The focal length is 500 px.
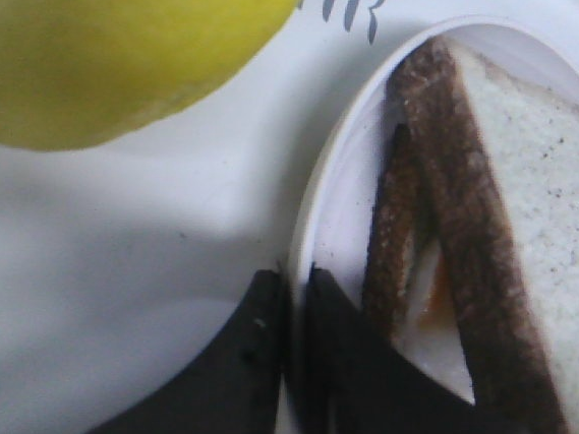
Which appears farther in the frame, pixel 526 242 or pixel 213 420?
pixel 526 242

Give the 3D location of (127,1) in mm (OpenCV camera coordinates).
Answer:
(-22, -29, 67)

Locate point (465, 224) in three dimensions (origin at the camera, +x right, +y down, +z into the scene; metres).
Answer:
(0.045, 0.002, 0.129)

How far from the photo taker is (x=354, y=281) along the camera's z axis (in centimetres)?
15.1

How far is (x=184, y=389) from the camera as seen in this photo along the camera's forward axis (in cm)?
7.2

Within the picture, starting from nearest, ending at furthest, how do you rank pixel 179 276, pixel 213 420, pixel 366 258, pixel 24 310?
pixel 213 420 → pixel 24 310 → pixel 179 276 → pixel 366 258

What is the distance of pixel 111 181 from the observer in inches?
4.61

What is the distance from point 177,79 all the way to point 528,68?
0.152 metres

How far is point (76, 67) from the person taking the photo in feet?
0.230

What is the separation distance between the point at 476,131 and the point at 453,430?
9.0 cm

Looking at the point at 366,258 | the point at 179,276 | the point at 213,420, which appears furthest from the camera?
the point at 366,258

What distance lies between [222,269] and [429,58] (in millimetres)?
84

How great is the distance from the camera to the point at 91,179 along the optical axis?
11.4 centimetres

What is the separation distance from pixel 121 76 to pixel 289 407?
0.263 ft

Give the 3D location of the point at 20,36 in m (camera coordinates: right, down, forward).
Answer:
(-0.036, -0.024, 0.066)

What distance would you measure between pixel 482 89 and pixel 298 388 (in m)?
0.095

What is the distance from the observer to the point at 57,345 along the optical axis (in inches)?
4.26

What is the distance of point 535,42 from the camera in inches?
6.91

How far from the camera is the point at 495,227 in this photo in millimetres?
124

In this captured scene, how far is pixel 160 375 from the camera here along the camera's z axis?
122mm

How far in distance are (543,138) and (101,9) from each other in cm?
13.4

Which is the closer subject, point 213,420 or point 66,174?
point 213,420

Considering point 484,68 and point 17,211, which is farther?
point 484,68
